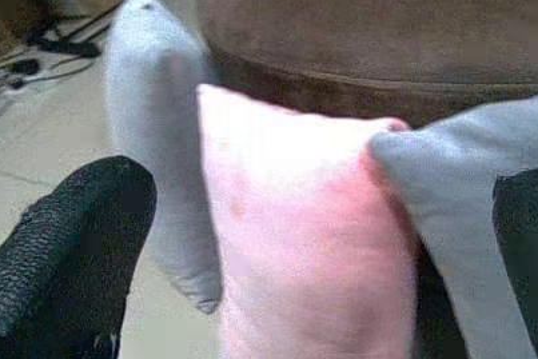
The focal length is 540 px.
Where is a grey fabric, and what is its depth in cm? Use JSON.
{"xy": [158, 64], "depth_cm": 59.4}
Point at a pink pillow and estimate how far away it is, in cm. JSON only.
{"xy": [309, 222], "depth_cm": 43.6}
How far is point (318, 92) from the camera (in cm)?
51.1
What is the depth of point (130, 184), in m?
0.090
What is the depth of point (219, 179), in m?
0.541
